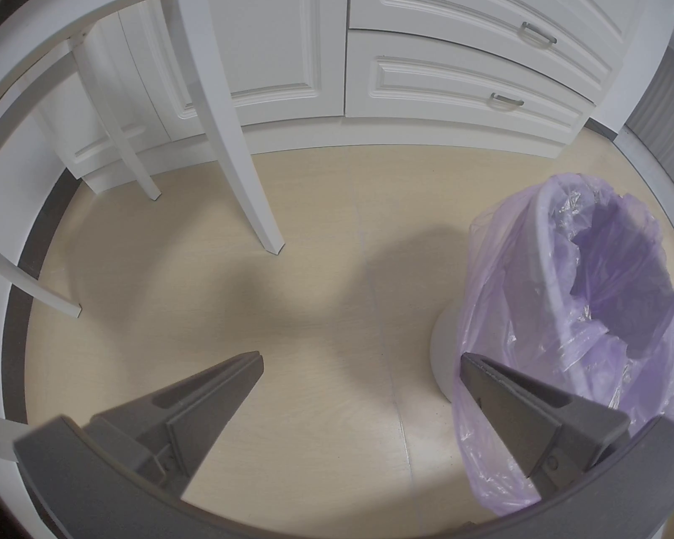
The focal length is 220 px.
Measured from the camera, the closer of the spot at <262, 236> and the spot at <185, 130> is the spot at <262, 236>.
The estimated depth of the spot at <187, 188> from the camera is 439 millimeters.
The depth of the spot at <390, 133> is 454 millimeters.
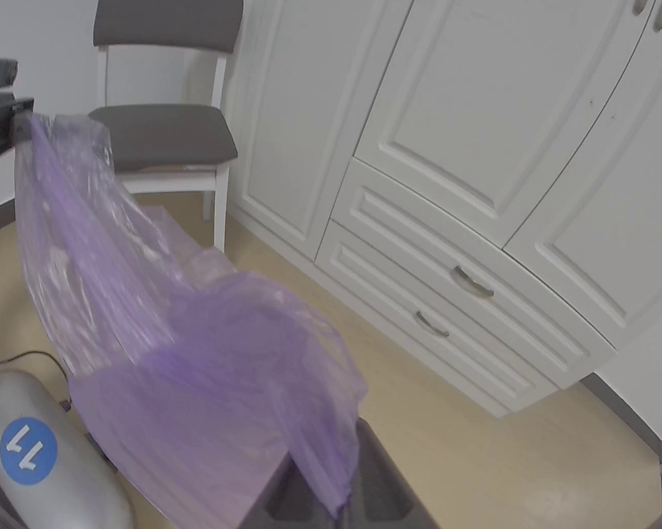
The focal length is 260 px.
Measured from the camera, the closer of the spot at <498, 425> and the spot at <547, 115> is the spot at <547, 115>.
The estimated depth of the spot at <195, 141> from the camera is 463 millimeters.
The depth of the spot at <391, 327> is 795 millimeters.
